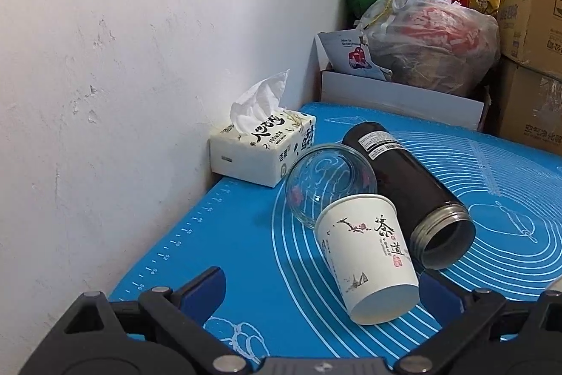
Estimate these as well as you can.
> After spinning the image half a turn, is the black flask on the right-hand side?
no
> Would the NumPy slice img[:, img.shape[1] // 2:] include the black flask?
yes
